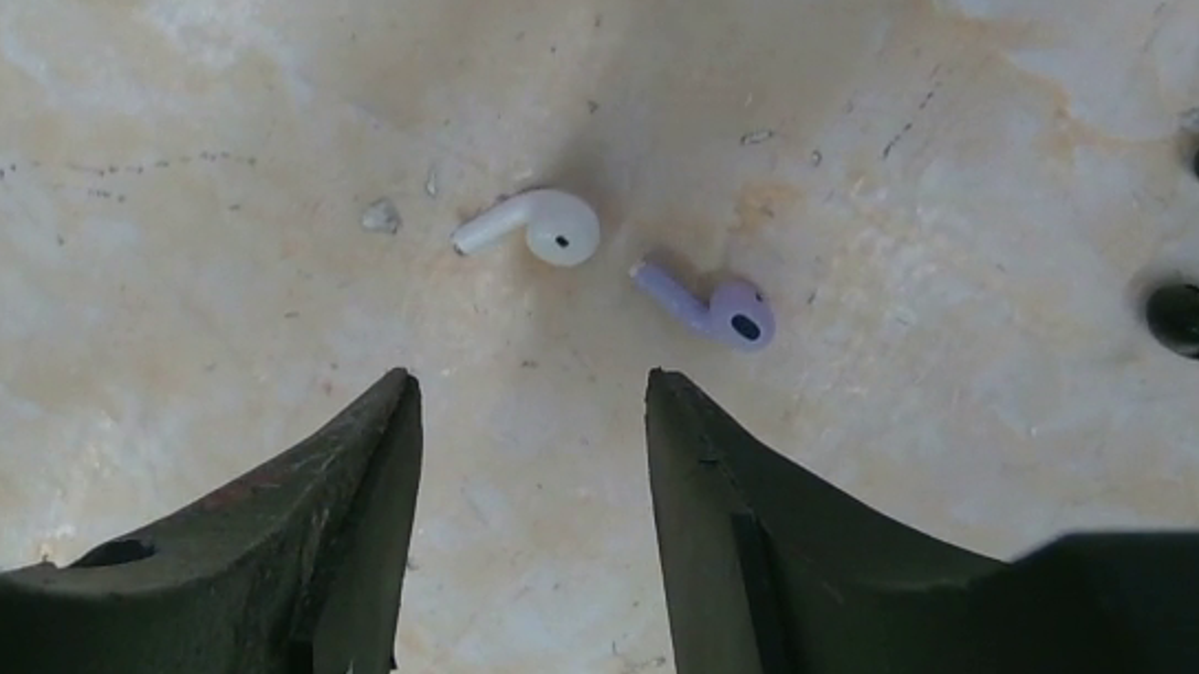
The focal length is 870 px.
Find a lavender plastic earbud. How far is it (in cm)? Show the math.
Location: (739, 316)
Endpoints: (633, 279), (773, 326)
Apparent span = √((773 − 633)² + (326 − 279)²) = 148 px
Physical span ≈ 3.1 cm
Depth = focal length × physical span ÷ apparent span = 870 × 3.1 ÷ 148 = 18.2 cm
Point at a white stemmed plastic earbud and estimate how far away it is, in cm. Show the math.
Location: (563, 225)
Endpoints: (474, 218), (599, 232)
Apparent span = √((599 − 474)² + (232 − 218)²) = 126 px
Physical span ≈ 2.8 cm
Depth = focal length × physical span ÷ apparent span = 870 × 2.8 ÷ 126 = 19.3 cm
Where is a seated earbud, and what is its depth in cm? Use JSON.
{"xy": [1193, 320], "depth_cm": 16.7}
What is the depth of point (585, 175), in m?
0.188
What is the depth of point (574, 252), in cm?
18.5
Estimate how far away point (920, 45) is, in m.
0.171
